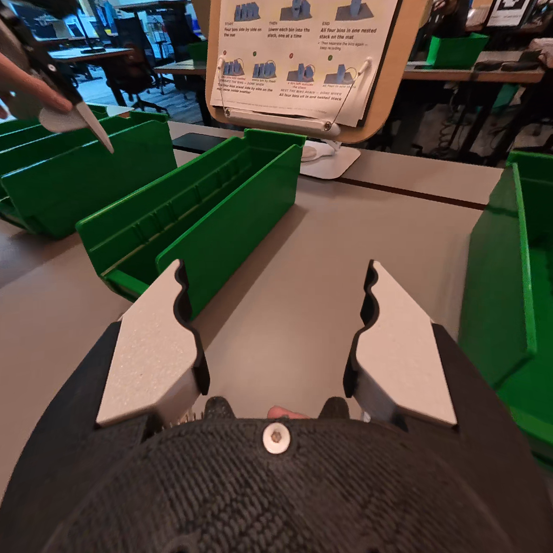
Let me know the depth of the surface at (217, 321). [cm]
25.1 cm
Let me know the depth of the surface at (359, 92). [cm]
32.7 cm
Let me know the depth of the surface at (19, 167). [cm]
36.2 cm
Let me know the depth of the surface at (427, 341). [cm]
7.7 cm
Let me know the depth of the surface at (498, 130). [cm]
241.3 cm
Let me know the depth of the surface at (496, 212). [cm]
24.4 cm
